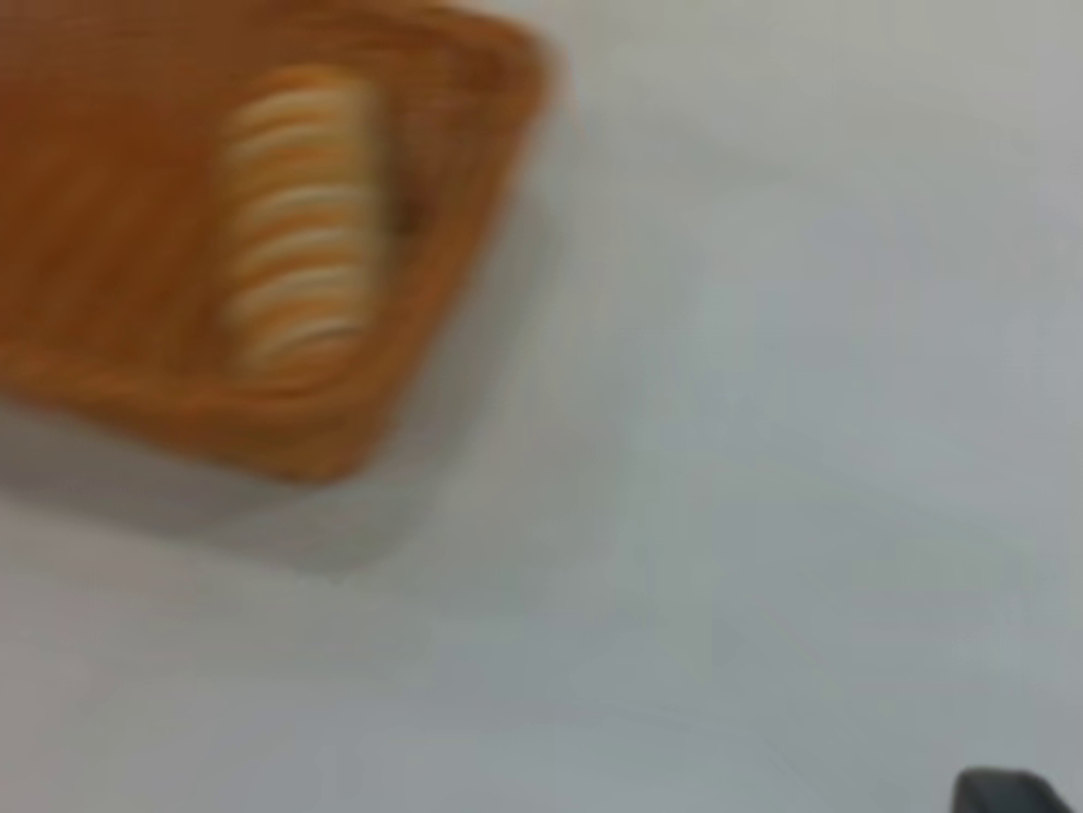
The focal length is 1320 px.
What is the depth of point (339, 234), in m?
0.48
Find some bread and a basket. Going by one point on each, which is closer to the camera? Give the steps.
Bread: pixel (308, 217), depth ≈ 48.6 cm
Basket: pixel (70, 254), depth ≈ 54.4 cm
Compare the depths: 48.6 < 54.4
Answer: bread
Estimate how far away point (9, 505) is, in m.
0.49
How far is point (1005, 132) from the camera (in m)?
0.61
